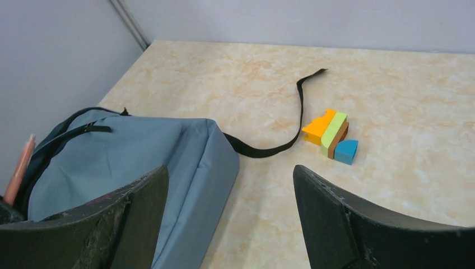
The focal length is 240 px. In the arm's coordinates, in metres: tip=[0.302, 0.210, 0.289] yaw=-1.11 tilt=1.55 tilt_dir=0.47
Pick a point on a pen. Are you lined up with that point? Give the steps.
Pen: at (19, 168)
Going straight down, the gripper lands at: (283, 262)
Gap right in the image ≈ -0.298 m
Gap up in the image ≈ 0.081 m
Image right, in the arm's axes = (cos(yaw), sin(yaw)) = (cos(-1.11), sin(-1.11)) = (0.445, -0.896)
Image up, in the arm's axes = (-sin(yaw), cos(yaw)) = (0.896, 0.445)
Move = gap right * image right + gap up * image up = -0.298 * (0.445, -0.896) + 0.081 * (0.896, 0.445) = (-0.060, 0.303) m
New position = tip + move = (0.302, 0.210) + (-0.060, 0.303) = (0.242, 0.513) m
Distance to move = sqrt((-0.060)^2 + 0.303^2) = 0.309 m
Lined up (within 0.02 m)? 0.309 >= 0.02, so no
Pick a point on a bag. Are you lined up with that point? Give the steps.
Bag: at (140, 151)
Going straight down, the gripper lands at: (283, 262)
Gap right in the image ≈ -0.168 m
Gap up in the image ≈ 0.118 m
Image right, in the arm's axes = (cos(yaw), sin(yaw)) = (cos(-1.11), sin(-1.11)) = (0.445, -0.896)
Image up, in the arm's axes = (-sin(yaw), cos(yaw)) = (0.896, 0.445)
Move = gap right * image right + gap up * image up = -0.168 * (0.445, -0.896) + 0.118 * (0.896, 0.445) = (0.031, 0.203) m
New position = tip + move = (0.302, 0.210) + (0.031, 0.203) = (0.333, 0.413) m
Distance to move = sqrt(0.031^2 + 0.203^2) = 0.205 m
Lined up (within 0.02 m)? 0.205 >= 0.02, so no
